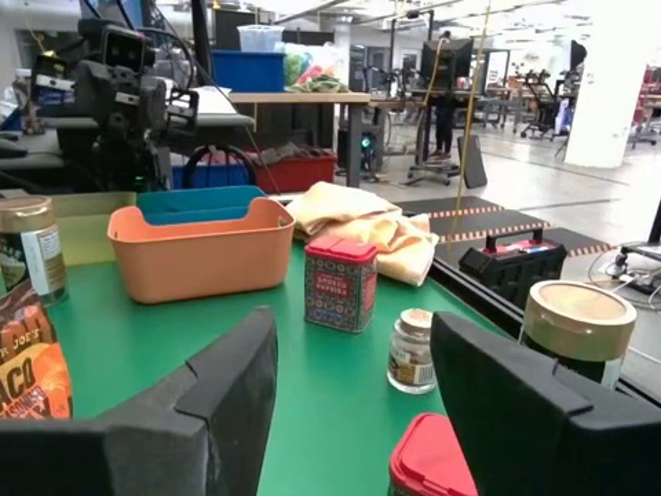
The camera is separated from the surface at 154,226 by 1.8 ft.
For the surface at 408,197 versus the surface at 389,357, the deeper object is the surface at 408,197.
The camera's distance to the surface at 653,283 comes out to 8.5 ft.
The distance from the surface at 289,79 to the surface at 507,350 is 8.9 ft.
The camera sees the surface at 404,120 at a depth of 19.3 ft.
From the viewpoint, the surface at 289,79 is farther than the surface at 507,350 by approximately 8.2 ft.
